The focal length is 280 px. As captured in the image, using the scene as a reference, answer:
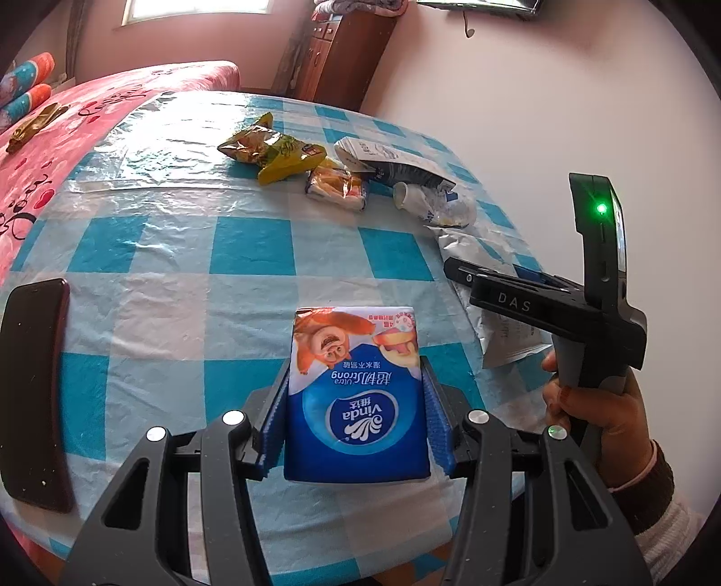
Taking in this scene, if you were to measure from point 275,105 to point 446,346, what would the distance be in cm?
43.1

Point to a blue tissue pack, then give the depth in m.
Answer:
[356,406], 0.090 m

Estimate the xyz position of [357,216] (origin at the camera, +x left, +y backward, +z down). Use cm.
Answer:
(-0.1, -23.6, -6.8)

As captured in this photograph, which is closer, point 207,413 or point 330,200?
point 207,413

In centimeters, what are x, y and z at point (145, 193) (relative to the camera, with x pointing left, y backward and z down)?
(17.4, -16.7, -8.3)

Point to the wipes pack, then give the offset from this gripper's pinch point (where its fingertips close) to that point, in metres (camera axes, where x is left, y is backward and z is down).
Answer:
(505, 334), offset (-0.115, -0.059, -0.004)

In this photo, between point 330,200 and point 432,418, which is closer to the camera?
point 432,418

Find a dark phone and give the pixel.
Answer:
(34, 392)

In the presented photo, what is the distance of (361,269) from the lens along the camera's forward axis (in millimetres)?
199

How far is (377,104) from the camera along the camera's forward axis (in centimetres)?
125.2

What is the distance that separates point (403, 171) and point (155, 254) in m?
0.240

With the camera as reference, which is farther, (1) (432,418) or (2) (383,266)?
(2) (383,266)

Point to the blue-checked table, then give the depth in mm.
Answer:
[253, 244], 178 mm

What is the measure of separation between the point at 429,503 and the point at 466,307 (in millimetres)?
152

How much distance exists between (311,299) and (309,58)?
85.79 inches

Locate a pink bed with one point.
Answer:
(54,135)

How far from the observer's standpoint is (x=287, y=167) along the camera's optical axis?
22.4cm

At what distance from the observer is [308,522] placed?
3.64 inches

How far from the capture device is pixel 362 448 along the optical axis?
82mm

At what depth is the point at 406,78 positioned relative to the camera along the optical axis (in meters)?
0.996

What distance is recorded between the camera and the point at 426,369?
99 mm

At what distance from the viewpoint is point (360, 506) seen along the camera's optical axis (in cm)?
10.5
